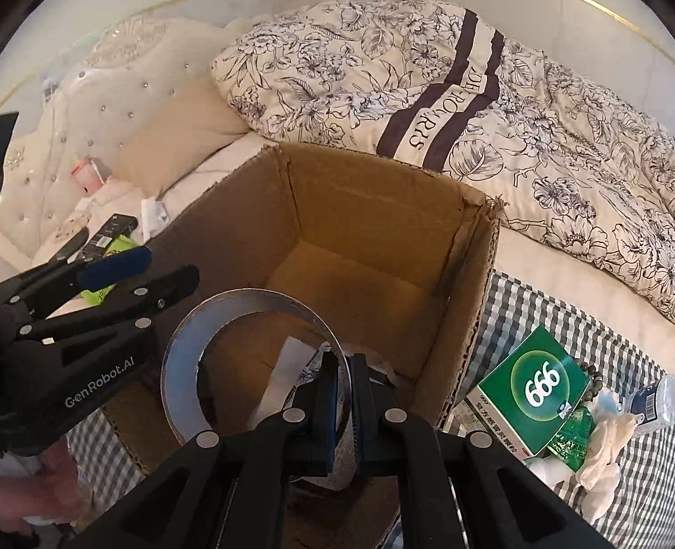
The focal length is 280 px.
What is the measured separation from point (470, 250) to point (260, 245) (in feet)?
0.71

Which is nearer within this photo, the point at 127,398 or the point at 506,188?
the point at 127,398

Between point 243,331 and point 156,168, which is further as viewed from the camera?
point 156,168

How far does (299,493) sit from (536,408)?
0.20 m

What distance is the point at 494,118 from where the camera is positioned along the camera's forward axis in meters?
0.43

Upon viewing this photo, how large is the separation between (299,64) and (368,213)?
0.52 metres

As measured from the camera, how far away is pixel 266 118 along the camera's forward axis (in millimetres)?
570

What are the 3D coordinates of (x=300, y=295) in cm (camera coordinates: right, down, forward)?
(-4.3, 2.4, 31.7)

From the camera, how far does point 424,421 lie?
0.229 feet

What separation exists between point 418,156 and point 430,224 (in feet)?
0.77

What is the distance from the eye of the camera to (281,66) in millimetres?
512

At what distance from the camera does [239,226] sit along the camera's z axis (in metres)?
0.26

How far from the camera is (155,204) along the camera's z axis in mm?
443

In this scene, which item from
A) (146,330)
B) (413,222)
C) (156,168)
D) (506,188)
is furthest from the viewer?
(156,168)

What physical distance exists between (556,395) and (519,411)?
0.127 ft

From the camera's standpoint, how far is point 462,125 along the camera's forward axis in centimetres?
41.9

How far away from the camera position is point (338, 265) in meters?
0.34

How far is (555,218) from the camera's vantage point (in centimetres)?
30.6

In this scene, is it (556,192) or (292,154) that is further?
(556,192)

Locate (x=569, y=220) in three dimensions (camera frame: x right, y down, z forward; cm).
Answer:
(33.8, -8.5, 29.4)

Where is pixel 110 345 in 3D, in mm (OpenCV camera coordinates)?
(-77, 22, 68)

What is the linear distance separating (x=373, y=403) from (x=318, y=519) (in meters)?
0.19

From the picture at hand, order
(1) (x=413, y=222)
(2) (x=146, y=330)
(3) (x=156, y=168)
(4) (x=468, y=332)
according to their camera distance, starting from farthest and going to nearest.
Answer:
(3) (x=156, y=168) > (1) (x=413, y=222) > (4) (x=468, y=332) > (2) (x=146, y=330)
